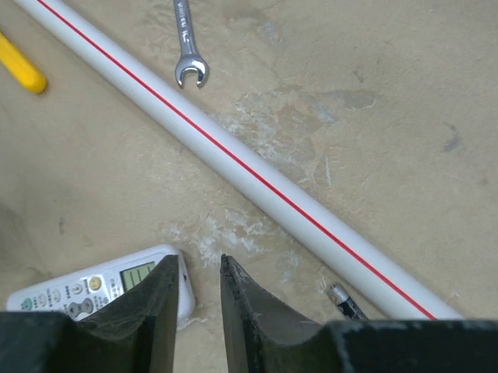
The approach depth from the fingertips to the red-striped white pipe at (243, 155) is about 9 centimetres.
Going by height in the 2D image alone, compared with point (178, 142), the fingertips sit lower.
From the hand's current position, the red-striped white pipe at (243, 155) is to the right.
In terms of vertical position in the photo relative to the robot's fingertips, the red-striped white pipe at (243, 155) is further up.
